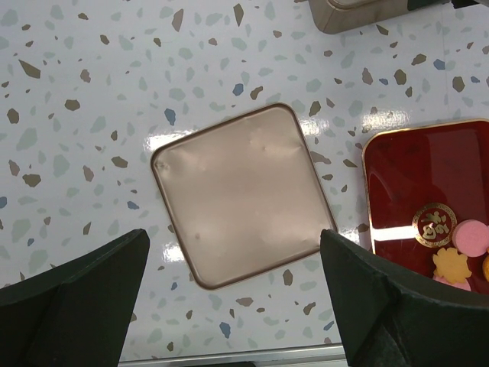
### Assuming x increases rightward, does the red tray at pixel (425, 171) have a smaller x-coordinate than the image's centre pixel?
A: no
B: yes
A

### As the camera sees it, are both 'the gripper isn't right of the pink cookie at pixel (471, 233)' and 'the pink cookie isn't left of the gripper' true?
A: no
B: yes
B

### The red tray at pixel (425, 171) should sit in the middle of the final image. Trimming is not allowed, only adding canvas: which side, left or right?
A: left
B: right
B

